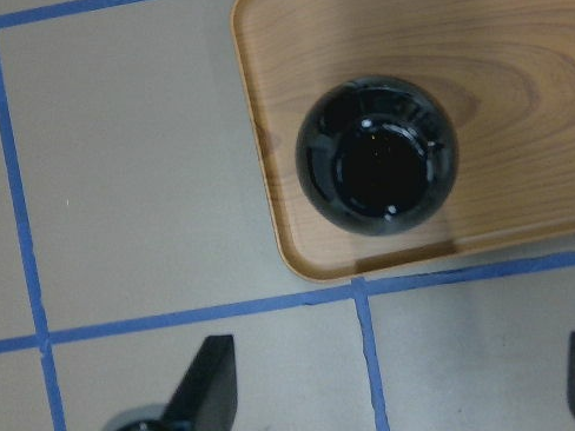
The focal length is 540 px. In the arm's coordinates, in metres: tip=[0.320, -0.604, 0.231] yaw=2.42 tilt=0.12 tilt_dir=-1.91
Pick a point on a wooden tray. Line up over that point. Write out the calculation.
Wooden tray: pixel (539, 24)
Going straight down, the gripper lands at: (387, 230)
Gap right in the image ≈ 0.109 m
Gap up in the image ≈ 0.148 m
Image right, in the arm's axes = (cos(yaw), sin(yaw)) = (cos(2.42), sin(2.42)) = (-0.751, 0.661)
Image up, in the arm's axes = (-sin(yaw), cos(yaw)) = (-0.661, -0.751)
Move = gap right × image right + gap up × image up = 0.109 × (-0.751, 0.661) + 0.148 × (-0.661, -0.751) = (-0.180, -0.039) m
Goal = tip + move = (0.320, -0.604) + (-0.180, -0.039) = (0.140, -0.643) m
Length of the move = √((-0.180)² + (-0.039)²) = 0.184 m
Already lined up (within 0.02 m)? 0.184 ≥ 0.02, so no
